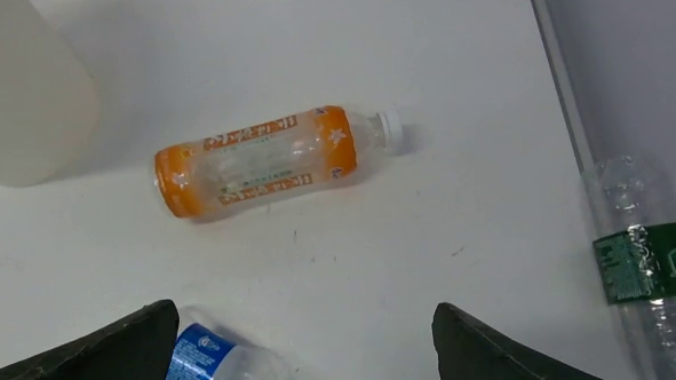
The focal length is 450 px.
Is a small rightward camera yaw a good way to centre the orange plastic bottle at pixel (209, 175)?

no

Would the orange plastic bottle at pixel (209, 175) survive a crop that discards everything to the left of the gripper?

no

